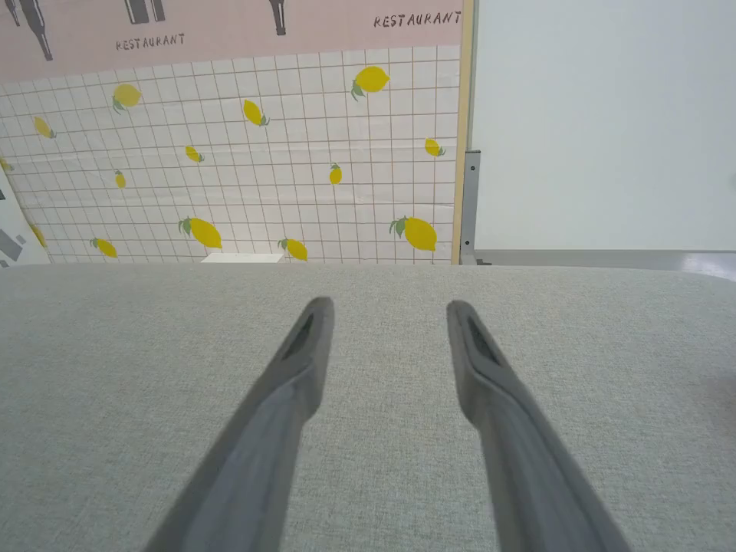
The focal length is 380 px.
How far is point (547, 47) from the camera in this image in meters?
0.87

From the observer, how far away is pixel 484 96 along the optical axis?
944 mm

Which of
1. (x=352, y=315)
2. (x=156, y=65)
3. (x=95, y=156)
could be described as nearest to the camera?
(x=352, y=315)

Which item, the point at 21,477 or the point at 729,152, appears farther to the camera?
the point at 729,152

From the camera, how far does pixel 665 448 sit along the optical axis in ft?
0.70

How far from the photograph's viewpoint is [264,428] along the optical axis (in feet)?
0.24

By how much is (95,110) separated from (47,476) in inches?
39.68

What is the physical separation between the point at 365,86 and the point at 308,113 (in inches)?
5.62

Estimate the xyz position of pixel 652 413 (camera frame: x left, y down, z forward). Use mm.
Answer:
(-183, 89, 235)

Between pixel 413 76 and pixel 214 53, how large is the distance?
444 mm

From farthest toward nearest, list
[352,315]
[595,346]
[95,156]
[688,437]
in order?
[95,156] > [352,315] > [595,346] > [688,437]

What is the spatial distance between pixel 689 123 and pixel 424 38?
2.305 ft

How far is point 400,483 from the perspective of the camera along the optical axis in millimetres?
209

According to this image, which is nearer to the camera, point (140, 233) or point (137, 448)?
point (137, 448)

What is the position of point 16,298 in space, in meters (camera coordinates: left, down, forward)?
(0.418, 0.027, 0.444)

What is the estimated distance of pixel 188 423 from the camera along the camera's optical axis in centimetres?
25.5

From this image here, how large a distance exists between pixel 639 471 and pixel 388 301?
0.23 meters

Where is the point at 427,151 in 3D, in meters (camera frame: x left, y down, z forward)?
(-0.137, -0.284, 0.857)

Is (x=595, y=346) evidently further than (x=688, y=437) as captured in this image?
Yes

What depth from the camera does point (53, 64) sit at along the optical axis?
889 millimetres

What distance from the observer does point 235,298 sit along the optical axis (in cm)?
40.0

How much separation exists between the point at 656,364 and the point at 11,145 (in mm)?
1466

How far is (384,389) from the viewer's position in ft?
0.88
